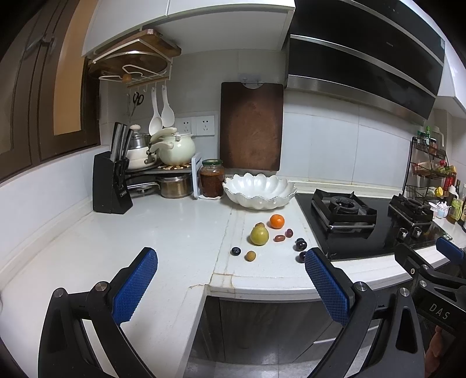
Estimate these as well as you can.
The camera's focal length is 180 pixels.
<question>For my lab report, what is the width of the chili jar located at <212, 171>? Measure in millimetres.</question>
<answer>Best guess: 96 millimetres.</answer>
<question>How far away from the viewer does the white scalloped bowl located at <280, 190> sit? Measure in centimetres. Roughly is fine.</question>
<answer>Estimated at 75 centimetres.</answer>
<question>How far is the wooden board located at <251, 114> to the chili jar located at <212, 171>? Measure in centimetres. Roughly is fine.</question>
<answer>Close to 30 centimetres.</answer>
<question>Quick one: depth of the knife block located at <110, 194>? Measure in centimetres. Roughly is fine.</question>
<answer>Its depth is about 55 centimetres.</answer>
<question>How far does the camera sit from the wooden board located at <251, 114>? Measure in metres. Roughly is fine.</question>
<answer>Its depth is about 0.70 metres.</answer>
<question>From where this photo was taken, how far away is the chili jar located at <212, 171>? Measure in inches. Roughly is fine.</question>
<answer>The camera is 27 inches from the chili jar located at <212, 171>.</answer>
